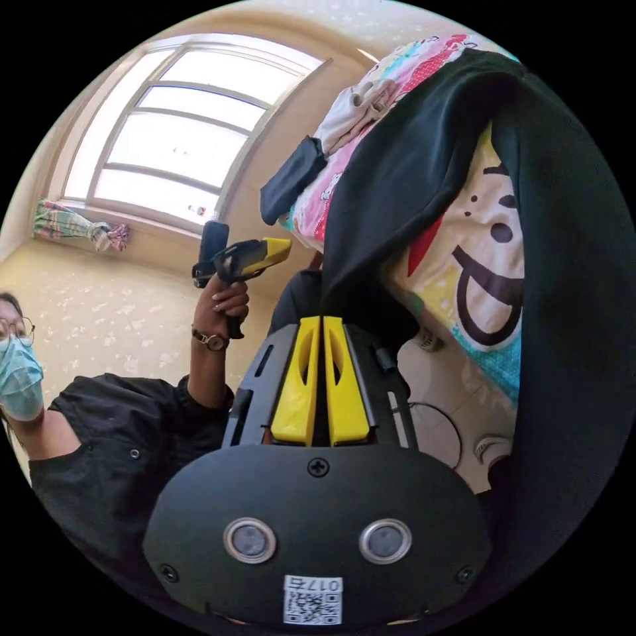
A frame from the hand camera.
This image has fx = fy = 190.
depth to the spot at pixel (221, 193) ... 43.2 inches.
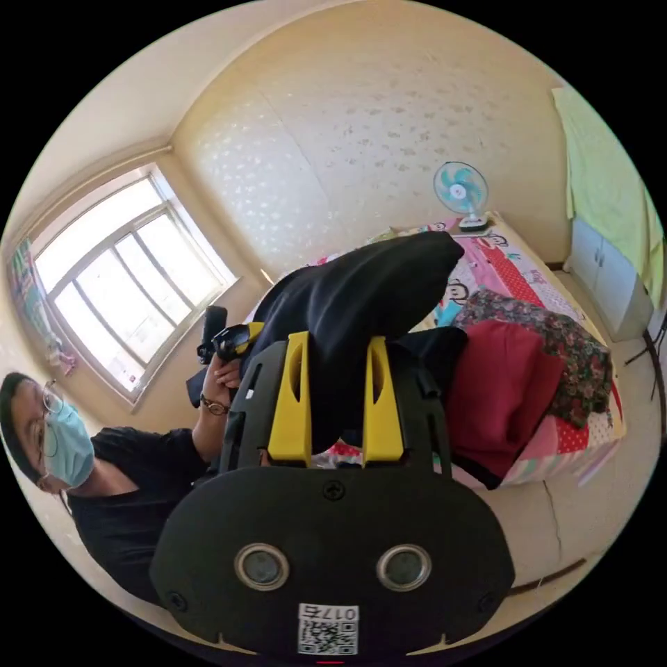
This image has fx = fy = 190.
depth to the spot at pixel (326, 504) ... 1.6 inches.
